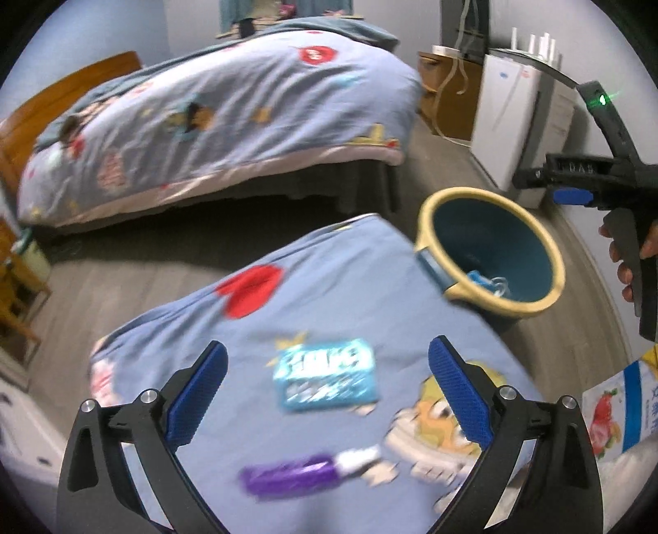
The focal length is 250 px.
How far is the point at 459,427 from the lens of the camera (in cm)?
19.7

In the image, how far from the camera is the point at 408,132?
0.353m

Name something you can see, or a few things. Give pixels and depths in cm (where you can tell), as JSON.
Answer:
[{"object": "purple wrapper", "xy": [300, 478], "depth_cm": 16.3}, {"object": "blue cartoon quilt", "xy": [287, 296], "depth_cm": 30.8}, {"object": "strawberry-printed carton", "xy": [617, 406]}, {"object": "matching quilt", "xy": [214, 110], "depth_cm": 42.9}, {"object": "light-blue wrapper", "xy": [326, 379], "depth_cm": 23.7}]

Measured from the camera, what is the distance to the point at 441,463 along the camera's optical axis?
6.90 inches

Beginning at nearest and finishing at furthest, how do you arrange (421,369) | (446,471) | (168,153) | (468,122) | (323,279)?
1. (446,471)
2. (421,369)
3. (323,279)
4. (168,153)
5. (468,122)

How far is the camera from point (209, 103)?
42.1 centimetres

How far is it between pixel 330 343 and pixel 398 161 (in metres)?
0.291

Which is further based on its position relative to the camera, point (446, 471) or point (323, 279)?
point (323, 279)

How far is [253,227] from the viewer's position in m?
0.746

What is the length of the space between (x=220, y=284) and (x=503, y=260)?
0.519 m

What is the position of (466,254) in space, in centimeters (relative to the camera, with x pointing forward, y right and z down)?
(48.3, 29.2, -3.7)

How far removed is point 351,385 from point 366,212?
1.444 ft

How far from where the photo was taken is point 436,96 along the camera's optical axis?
104.4 centimetres

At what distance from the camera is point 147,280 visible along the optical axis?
2.101 ft

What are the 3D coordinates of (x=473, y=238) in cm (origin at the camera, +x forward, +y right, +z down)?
(45.3, 29.3, -6.6)

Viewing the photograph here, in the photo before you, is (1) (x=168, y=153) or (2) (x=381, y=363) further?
(1) (x=168, y=153)

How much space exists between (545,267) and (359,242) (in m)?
0.327

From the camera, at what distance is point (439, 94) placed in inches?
39.73
